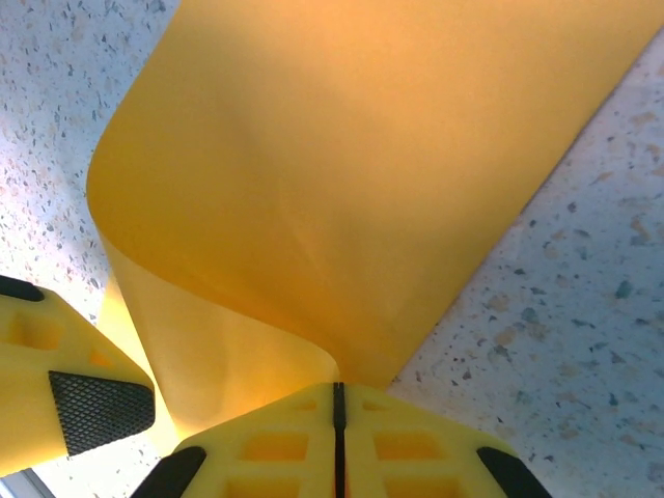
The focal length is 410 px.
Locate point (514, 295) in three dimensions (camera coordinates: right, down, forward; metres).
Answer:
(0.035, 0.008, 0.079)

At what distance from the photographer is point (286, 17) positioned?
89 mm

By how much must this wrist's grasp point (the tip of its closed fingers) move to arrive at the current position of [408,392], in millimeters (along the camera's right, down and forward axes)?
(16, -2, 1)

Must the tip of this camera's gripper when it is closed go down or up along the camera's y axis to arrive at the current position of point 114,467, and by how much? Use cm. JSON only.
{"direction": "down", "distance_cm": 5.3}

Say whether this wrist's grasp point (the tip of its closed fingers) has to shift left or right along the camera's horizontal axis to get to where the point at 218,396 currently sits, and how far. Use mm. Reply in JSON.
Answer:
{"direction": "left", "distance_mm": 33}

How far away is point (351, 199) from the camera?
8.9cm

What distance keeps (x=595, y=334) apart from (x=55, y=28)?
17.1cm

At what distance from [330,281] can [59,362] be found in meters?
0.060

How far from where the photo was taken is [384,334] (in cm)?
9.1

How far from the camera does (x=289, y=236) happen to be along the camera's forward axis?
0.096 metres

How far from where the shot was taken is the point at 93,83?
0.411 feet

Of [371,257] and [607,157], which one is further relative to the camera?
[371,257]

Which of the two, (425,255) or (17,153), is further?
(17,153)

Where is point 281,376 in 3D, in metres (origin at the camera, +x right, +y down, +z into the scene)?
(-0.013, 0.031, 0.101)

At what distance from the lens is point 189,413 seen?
121 millimetres

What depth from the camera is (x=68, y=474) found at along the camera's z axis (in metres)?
0.185

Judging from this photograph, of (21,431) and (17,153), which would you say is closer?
(21,431)

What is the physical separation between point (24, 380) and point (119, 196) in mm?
55

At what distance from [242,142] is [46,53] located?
9.2 cm

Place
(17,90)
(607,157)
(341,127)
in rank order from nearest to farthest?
(607,157) < (341,127) < (17,90)

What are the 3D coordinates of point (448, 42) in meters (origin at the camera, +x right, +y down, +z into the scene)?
(0.022, -0.039, 0.075)

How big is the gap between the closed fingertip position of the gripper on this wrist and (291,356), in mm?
16

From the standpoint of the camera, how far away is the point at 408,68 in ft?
0.261

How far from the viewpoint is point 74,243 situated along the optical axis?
0.483 ft

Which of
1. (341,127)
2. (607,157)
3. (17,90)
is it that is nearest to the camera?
(607,157)

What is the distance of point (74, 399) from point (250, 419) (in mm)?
46

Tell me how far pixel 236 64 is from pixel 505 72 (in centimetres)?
5.9
